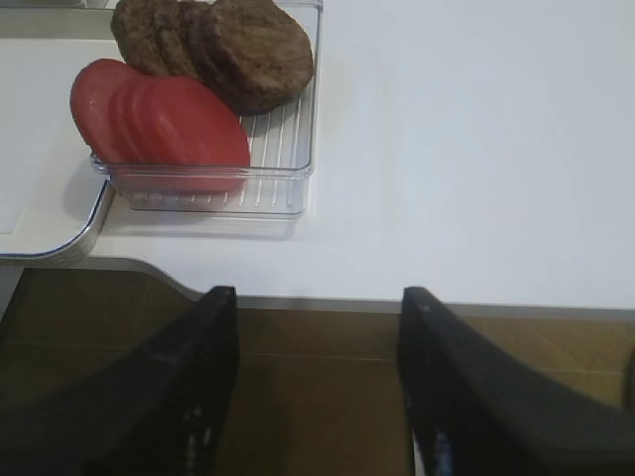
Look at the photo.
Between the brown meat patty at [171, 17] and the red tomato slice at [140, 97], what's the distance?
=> 8.4 centimetres
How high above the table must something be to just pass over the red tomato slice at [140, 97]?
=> 6.3 centimetres
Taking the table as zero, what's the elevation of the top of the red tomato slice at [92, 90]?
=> 7.2 centimetres
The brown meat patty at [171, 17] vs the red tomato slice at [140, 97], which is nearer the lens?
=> the red tomato slice
